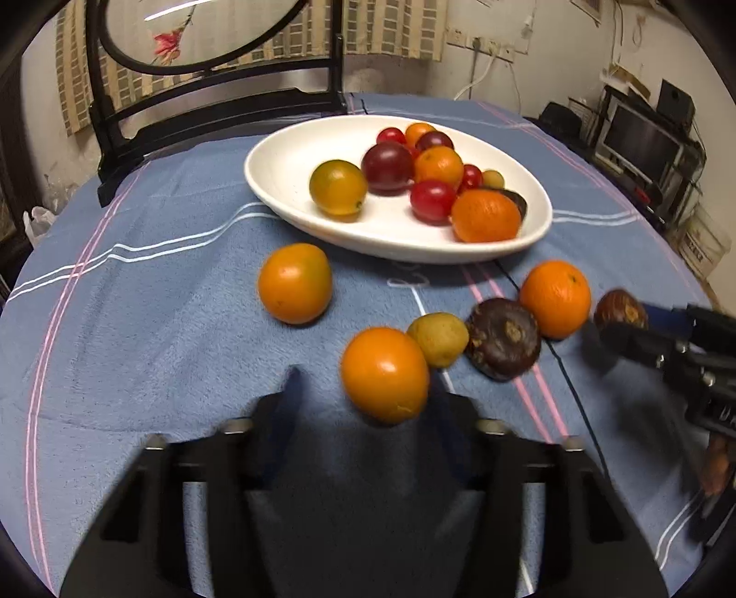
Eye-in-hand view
### Identify the one closer to the camera: the small smooth orange round fruit located at (384, 373) or the spot at pixel (215, 338). Answer in a sentence.
Of the spot at pixel (215, 338) and the small smooth orange round fruit located at (384, 373), the one nearer the lens is the small smooth orange round fruit located at (384, 373).

### camera to the spot at pixel (327, 147) distance pls
Round it. Answer in a sentence.
The z-distance from the camera to the spot at pixel (327, 147) is 26 cm.

### Could you estimate how far the spot at pixel (503, 309) is from the camera? Round it. Answer in a sentence.
From the viewpoint of this photo, the spot at pixel (503, 309) is 13 cm away.

### Need depth of the spot at pixel (301, 484) from the camera. Round it. Answer in a sentence.
From the lens, the spot at pixel (301, 484) is about 9 cm away.

